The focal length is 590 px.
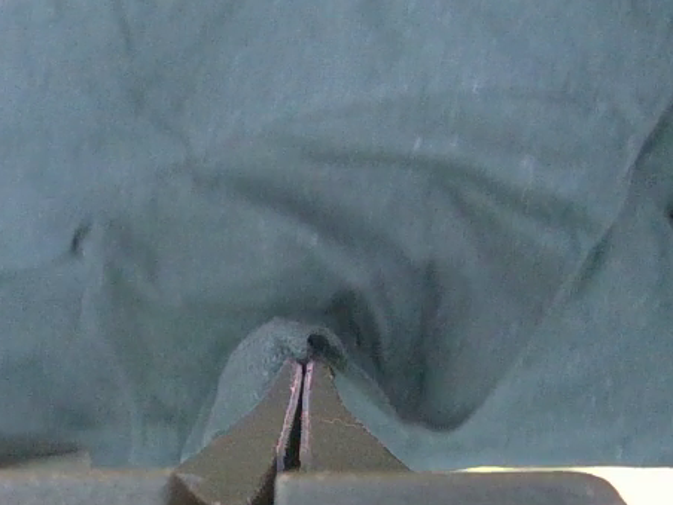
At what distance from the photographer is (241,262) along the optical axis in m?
0.257

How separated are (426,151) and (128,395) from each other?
0.614ft

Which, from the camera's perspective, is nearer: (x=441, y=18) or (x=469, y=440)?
(x=441, y=18)

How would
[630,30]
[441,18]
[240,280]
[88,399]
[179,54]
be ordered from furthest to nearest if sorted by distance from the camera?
[88,399] > [240,280] > [179,54] > [441,18] > [630,30]

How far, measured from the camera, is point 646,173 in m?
0.212

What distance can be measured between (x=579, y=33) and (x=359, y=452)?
0.532 feet

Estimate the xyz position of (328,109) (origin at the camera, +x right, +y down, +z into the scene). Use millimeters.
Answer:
(-3, -55, 231)

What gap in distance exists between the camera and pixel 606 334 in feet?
0.735

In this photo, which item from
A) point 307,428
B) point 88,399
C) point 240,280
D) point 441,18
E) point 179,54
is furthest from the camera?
point 88,399

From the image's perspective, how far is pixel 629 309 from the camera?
22.0 cm

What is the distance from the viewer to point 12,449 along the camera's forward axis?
23.4 cm

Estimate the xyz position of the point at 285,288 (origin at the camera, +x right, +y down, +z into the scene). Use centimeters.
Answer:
(-2.2, 1.6, 25.3)

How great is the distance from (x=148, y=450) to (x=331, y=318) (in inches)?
4.90

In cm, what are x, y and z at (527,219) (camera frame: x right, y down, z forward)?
(6.9, -1.2, 21.4)

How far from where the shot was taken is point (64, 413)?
11.66 inches

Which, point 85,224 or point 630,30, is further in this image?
point 85,224

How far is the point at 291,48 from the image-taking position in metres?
0.229

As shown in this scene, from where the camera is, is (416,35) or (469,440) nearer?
(416,35)

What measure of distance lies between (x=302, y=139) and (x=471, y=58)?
6.8 cm

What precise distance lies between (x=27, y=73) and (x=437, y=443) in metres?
0.238

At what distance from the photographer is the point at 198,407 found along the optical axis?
0.277 metres

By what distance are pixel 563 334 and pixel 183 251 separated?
0.538 feet

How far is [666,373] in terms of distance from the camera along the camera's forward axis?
0.726 feet
